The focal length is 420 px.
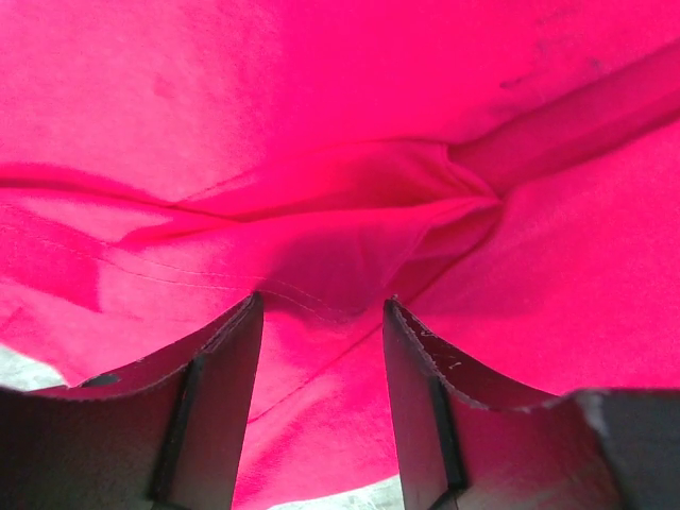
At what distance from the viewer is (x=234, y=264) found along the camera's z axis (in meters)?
0.152

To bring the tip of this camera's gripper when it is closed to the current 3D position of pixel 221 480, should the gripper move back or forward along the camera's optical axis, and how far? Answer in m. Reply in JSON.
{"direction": "back", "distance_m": 0.050}

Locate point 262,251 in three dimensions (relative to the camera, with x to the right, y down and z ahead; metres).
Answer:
(-0.027, -0.002, 0.150)

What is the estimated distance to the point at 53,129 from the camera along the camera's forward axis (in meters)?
0.156

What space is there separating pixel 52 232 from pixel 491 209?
0.167 meters

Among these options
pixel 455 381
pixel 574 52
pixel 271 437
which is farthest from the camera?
pixel 271 437

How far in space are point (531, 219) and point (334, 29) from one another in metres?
0.087

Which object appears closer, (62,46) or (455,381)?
(455,381)

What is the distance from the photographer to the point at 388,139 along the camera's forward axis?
13.5cm

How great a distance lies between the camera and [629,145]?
4.78 inches

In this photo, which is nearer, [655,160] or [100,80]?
[655,160]

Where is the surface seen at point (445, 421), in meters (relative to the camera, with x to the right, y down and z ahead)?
(0.016, 0.025, 0.062)

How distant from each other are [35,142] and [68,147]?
0.014m

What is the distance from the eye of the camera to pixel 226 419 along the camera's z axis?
0.103 meters

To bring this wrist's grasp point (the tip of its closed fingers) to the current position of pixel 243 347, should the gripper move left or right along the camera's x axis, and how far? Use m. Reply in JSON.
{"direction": "left", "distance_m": 0.021}

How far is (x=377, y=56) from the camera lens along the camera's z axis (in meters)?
0.125

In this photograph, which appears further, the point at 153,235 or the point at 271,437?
the point at 271,437

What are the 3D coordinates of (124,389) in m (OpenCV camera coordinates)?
(-0.036, 0.022, 0.069)

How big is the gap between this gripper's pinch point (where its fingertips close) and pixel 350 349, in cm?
3.3

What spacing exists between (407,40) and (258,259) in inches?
3.39

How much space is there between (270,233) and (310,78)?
0.174ft

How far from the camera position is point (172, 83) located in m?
0.141

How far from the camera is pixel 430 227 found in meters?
0.137

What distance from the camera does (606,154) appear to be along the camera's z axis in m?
0.124

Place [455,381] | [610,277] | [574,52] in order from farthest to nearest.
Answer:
[610,277] → [574,52] → [455,381]

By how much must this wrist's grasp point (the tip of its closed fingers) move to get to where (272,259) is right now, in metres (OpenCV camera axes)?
(-0.018, -0.017, 0.002)

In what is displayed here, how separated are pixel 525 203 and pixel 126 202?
0.144 metres
